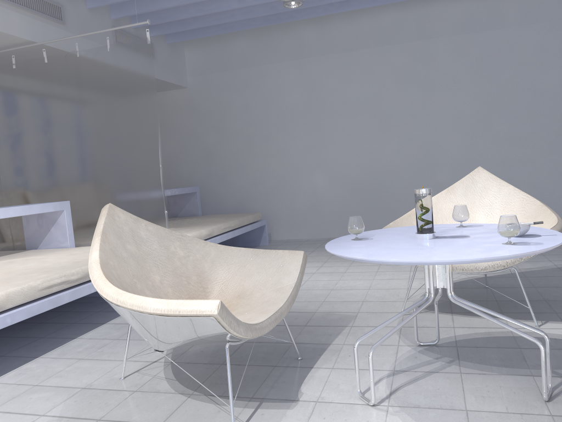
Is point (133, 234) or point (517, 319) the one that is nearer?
point (133, 234)

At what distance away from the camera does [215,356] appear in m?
2.26

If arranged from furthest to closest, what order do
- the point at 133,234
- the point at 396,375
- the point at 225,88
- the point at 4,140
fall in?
the point at 225,88 > the point at 4,140 > the point at 133,234 > the point at 396,375

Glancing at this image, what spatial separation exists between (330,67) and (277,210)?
1.80 metres

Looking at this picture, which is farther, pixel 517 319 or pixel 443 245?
pixel 517 319

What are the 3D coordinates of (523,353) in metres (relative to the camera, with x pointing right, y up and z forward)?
(1.00, -0.59, 2.00)

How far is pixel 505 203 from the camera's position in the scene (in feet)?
9.12

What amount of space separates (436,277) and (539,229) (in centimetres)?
42

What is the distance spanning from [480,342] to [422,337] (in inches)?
10.0

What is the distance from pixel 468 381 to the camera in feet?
5.90

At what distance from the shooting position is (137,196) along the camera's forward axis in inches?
142

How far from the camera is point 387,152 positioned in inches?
219

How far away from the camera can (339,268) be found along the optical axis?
3994 mm

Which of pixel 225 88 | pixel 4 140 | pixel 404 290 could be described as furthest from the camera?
pixel 225 88

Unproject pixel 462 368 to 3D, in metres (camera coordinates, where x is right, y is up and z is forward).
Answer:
(0.71, -0.62, 1.91)

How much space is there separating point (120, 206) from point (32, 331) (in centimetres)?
110

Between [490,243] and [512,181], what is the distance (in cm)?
407

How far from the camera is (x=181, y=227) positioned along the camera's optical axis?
14.9 ft

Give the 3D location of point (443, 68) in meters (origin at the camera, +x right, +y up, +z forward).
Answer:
(1.77, 1.55, 5.31)

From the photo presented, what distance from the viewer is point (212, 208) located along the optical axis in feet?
20.6

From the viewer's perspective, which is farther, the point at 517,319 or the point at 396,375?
the point at 517,319

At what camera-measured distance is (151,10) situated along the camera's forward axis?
15.1ft

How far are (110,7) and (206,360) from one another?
12.7 feet
